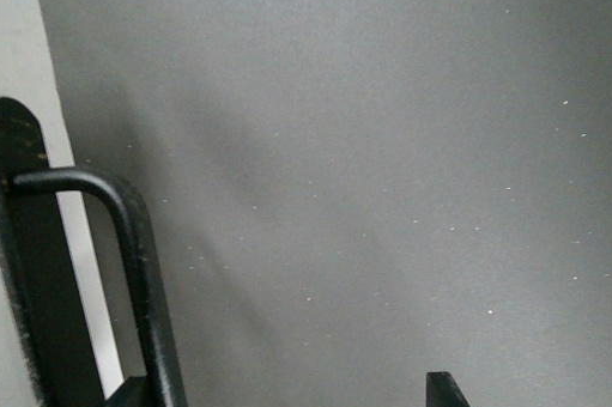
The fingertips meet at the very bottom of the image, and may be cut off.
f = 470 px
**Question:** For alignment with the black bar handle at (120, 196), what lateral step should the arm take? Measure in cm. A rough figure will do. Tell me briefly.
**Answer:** Looks like 5 centimetres left.

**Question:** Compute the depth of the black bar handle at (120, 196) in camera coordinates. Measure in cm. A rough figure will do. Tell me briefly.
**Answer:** I'd say 14 centimetres.

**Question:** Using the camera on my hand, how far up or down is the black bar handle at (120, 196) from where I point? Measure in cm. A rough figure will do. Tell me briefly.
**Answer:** Move 7 centimetres up.

